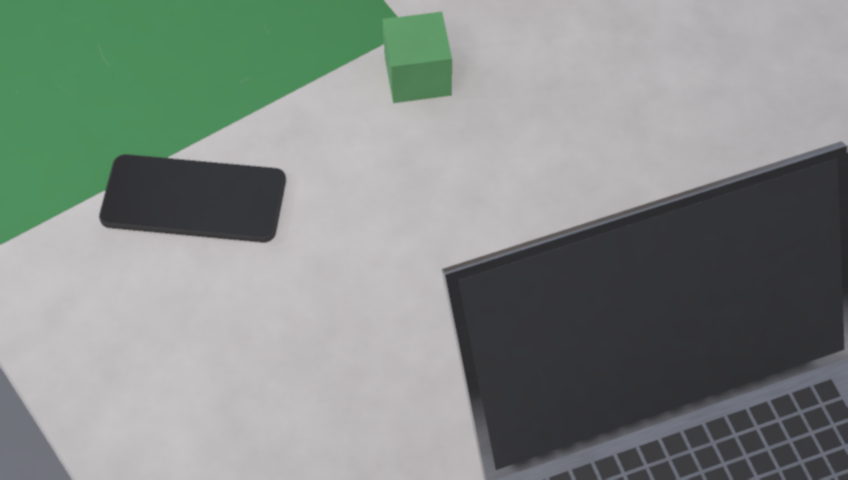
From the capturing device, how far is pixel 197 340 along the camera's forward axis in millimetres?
1244

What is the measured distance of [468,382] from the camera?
1.11 meters

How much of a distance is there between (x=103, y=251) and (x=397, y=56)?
0.31 meters

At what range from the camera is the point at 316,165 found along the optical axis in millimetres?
1333

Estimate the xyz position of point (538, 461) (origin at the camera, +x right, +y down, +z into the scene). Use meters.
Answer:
(0.089, 0.172, 1.169)

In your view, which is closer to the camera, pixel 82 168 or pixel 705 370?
pixel 705 370

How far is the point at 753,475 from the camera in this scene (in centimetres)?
116.3

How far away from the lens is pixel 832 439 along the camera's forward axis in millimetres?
1178

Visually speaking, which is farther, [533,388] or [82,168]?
[82,168]

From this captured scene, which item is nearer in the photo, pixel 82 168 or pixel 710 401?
pixel 710 401

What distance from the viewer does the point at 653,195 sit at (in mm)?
1313

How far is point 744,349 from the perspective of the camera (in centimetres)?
117.8

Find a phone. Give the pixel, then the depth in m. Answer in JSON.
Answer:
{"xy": [193, 198], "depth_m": 1.306}

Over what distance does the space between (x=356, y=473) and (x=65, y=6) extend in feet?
1.82

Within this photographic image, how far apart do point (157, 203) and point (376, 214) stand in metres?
0.19

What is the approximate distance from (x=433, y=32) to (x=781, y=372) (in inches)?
16.70

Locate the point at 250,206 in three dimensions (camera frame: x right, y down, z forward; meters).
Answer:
(-0.150, -0.029, 1.301)

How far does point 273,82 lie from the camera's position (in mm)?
1381
